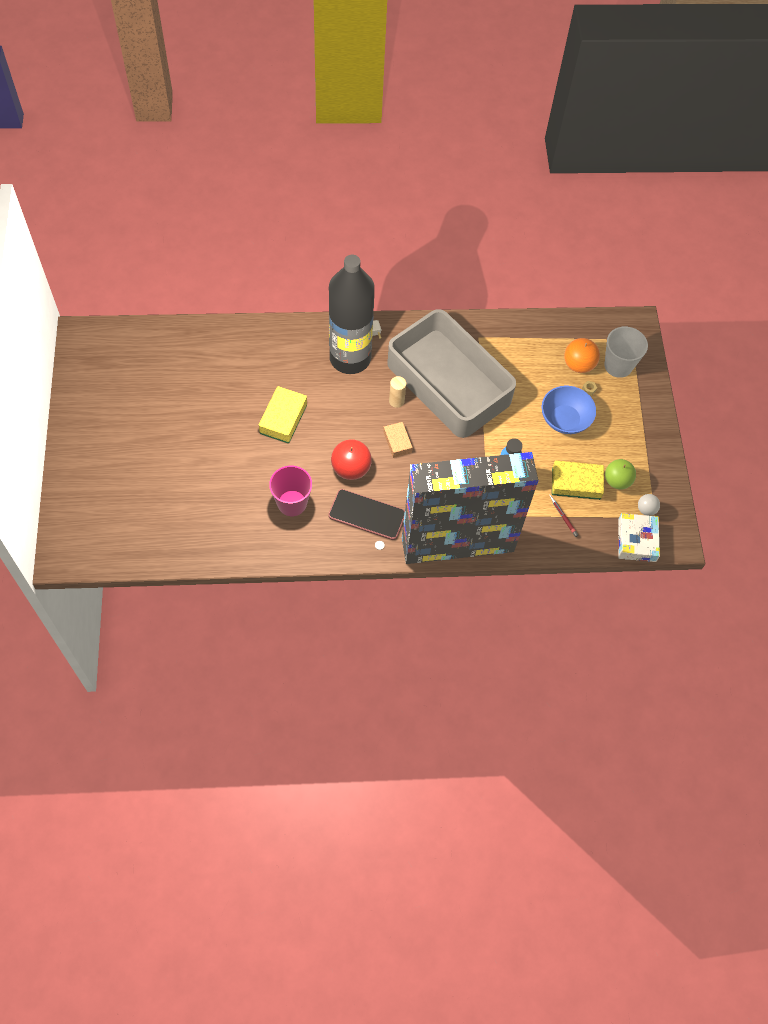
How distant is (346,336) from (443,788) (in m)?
1.072

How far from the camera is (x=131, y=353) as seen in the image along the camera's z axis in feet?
7.703

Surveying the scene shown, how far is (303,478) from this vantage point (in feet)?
7.112

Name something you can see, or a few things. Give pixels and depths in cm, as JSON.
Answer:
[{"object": "bottle", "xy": [351, 317], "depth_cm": 217.0}, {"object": "cylinder", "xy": [397, 391], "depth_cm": 225.8}]

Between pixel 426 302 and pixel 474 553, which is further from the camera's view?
pixel 426 302

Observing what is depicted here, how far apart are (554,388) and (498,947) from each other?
1211mm

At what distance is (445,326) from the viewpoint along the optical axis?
2.365 m

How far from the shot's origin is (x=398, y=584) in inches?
111.10

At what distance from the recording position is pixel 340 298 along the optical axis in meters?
2.134

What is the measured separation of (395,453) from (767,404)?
4.440 ft

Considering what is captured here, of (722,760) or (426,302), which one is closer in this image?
(722,760)

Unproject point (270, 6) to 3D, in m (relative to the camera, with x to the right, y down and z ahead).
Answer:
(-0.375, -1.669, 3.726)

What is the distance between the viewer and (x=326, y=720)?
2.660m

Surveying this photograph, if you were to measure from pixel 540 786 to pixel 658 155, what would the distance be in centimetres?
193.7

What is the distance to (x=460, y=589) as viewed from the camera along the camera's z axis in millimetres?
2822

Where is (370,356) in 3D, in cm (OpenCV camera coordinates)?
(-2.8, -32.3, 234.1)

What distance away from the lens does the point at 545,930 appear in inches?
97.22

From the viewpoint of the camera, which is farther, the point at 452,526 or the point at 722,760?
the point at 722,760
